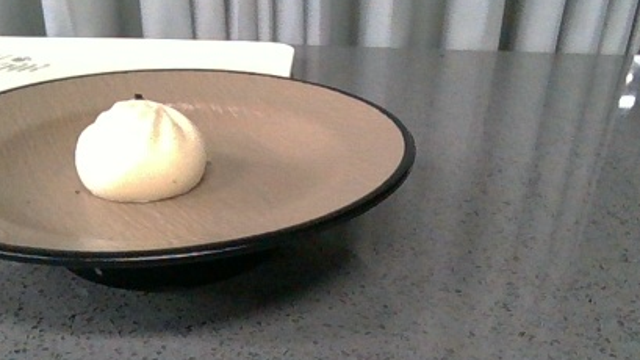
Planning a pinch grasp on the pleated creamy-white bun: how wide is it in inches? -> 2.3
